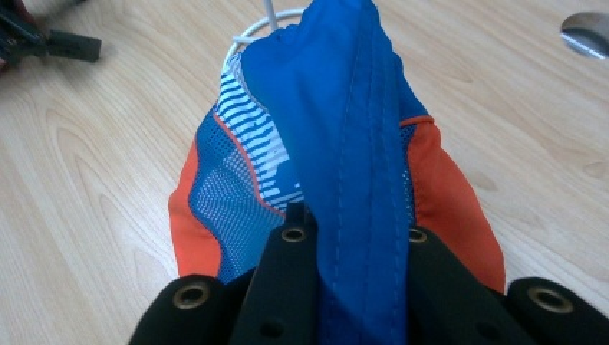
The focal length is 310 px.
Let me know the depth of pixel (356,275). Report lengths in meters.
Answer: Its depth is about 0.069m.
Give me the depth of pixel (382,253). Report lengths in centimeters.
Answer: That's 7.1cm.
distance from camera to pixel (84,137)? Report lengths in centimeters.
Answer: It's about 28.3cm away.
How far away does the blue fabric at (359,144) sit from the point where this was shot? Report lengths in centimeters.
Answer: That's 8.6cm.
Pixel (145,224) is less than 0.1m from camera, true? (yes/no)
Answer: no
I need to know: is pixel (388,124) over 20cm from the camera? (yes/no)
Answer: no
